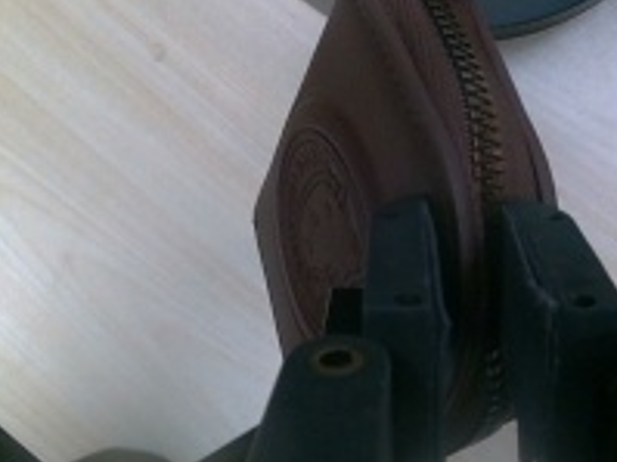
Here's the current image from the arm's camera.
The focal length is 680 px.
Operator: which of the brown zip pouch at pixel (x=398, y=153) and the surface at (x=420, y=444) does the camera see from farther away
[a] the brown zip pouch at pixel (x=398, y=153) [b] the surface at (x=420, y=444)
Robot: [a]
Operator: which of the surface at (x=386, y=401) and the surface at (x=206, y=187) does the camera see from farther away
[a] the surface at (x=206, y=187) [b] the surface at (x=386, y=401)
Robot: [a]
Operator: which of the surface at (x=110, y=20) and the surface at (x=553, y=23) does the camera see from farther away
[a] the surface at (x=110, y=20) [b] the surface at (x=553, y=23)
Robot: [a]
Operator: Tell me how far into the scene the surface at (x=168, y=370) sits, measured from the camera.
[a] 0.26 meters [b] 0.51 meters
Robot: [a]
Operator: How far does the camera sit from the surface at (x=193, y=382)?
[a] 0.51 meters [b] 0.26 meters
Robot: [b]
